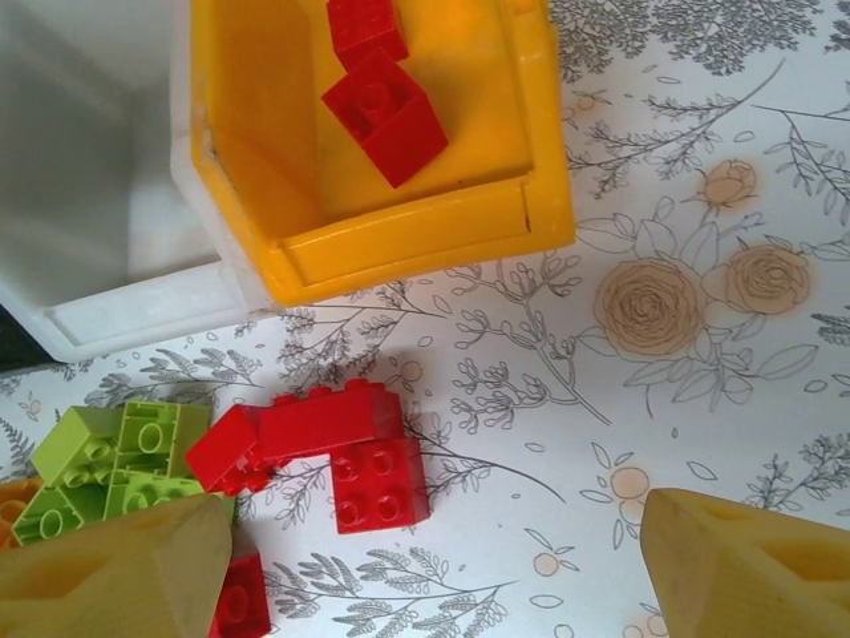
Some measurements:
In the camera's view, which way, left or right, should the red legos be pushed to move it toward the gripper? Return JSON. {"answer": "right"}
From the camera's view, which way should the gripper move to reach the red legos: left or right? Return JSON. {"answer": "left"}
